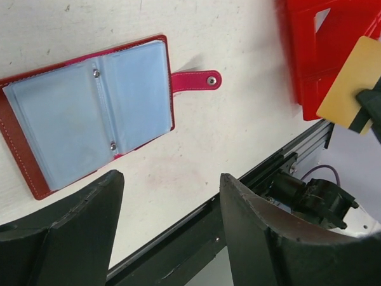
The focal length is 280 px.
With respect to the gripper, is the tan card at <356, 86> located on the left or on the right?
Right, judging by the image.
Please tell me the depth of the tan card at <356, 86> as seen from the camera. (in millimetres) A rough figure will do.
Close to 270 mm.
